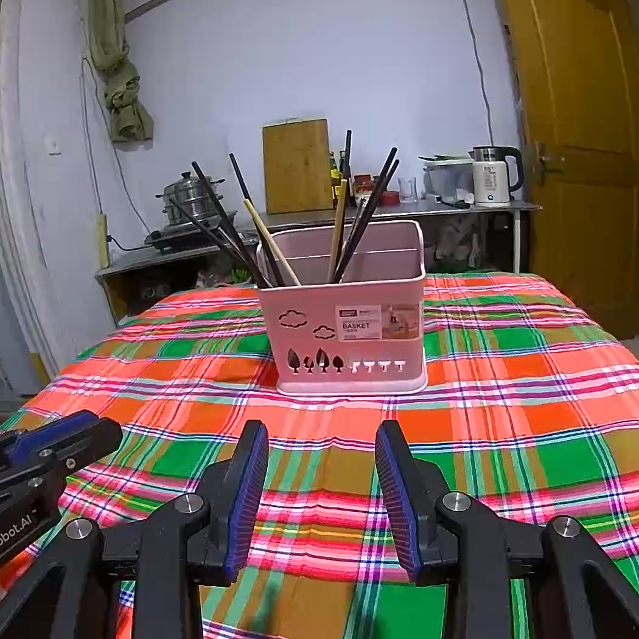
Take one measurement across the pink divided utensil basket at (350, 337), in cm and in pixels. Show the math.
Actual size ≈ 13.9 cm
Edge pixels: (263, 313), (422, 306)
Size in pixels = √((422 - 263)² + (313 - 306)²) = 159 px
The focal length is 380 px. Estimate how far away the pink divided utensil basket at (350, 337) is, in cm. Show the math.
Depth = focal length · actual size / size in pixels = 380 · 13.9 / 159 = 33.2 cm
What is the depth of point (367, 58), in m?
1.413
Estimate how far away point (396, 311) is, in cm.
30.7
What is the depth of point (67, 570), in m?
0.051
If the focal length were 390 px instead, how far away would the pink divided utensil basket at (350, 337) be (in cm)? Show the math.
Depth = focal length · actual size / size in pixels = 390 · 13.9 / 159 = 34.1 cm
